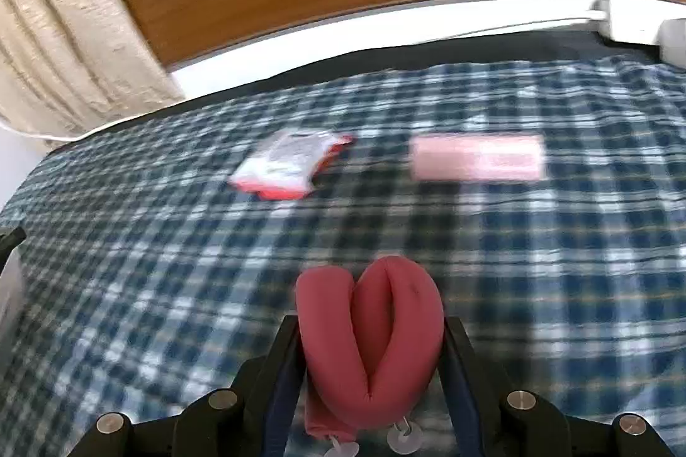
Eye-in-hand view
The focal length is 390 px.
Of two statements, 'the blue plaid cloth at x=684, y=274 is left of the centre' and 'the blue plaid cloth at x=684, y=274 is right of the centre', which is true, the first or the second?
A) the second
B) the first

A)

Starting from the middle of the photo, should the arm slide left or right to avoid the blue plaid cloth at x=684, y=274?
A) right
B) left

B)

